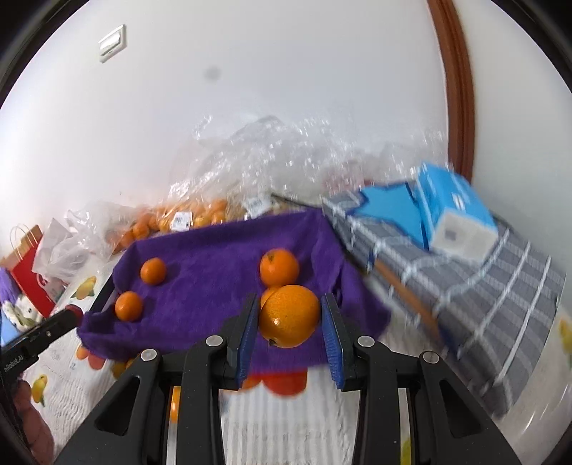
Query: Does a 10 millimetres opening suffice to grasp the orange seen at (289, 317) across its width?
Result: no
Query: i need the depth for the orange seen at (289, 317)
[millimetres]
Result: roughly 103 millimetres
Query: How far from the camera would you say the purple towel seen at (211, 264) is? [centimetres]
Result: roughly 29.7 centimetres
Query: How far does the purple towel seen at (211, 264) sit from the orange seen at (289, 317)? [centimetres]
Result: roughly 22.4 centimetres
